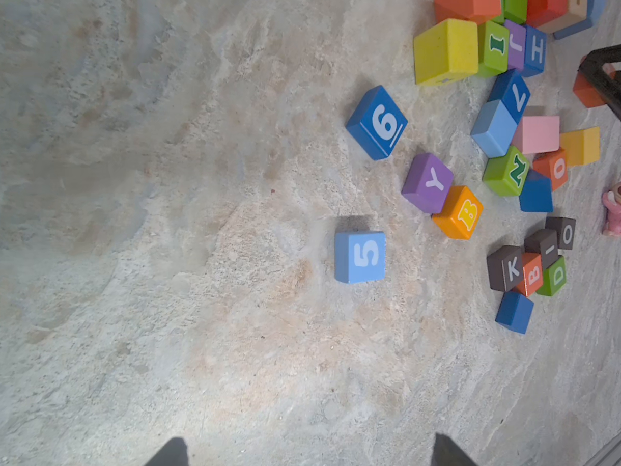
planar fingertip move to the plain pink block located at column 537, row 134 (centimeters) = right: 19.5, up: 4.1
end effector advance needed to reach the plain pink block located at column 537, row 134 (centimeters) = 24.5
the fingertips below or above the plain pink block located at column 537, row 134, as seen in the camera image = below
